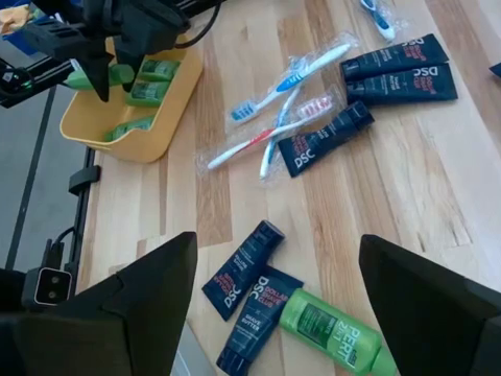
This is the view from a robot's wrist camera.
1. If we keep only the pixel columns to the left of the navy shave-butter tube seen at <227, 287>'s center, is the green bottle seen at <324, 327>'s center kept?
no
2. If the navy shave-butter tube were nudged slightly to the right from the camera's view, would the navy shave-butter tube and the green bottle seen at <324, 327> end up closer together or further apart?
closer together
